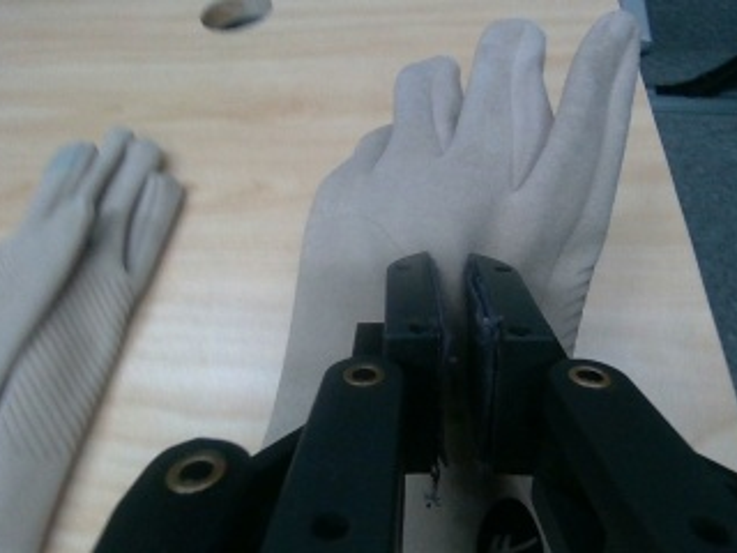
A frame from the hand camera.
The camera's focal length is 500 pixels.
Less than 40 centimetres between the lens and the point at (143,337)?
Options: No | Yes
Yes
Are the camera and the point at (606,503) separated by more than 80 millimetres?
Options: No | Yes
No
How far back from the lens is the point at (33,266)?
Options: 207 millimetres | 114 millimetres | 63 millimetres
207 millimetres
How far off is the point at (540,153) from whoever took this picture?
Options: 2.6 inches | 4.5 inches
4.5 inches
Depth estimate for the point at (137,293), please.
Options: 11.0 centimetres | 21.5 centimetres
21.5 centimetres
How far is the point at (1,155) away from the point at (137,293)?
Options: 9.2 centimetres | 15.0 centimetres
15.0 centimetres
